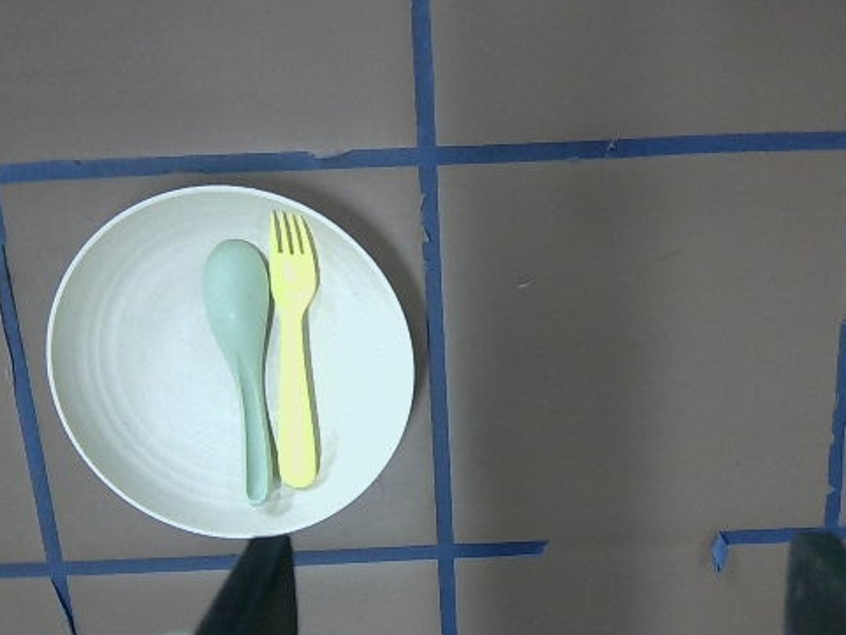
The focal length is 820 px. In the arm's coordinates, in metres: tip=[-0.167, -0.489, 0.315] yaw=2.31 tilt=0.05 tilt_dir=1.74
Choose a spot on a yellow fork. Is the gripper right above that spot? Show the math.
Yellow fork: at (296, 357)
Spot straight below the gripper: (488, 293)
Error right in the image ~ -0.108 m
Error up in the image ~ -0.033 m
Image right, in the arm's axes = (cos(yaw), sin(yaw)) = (cos(2.31), sin(2.31)) = (-0.674, 0.739)
Image up, in the arm's axes = (-sin(yaw), cos(yaw)) = (-0.739, -0.674)
Move = error right * image right + error up * image up = -0.108 * (-0.674, 0.739) + (-0.033) * (-0.739, -0.674) = (0.097, -0.058) m
Goal = tip + move = (-0.167, -0.489) + (0.097, -0.058) = (-0.070, -0.547) m
Length of the move = sqrt(0.097**2 + (-0.058)**2) = 0.113 m
Lined up (within 0.02 m)? 0.113 >= 0.02, so no
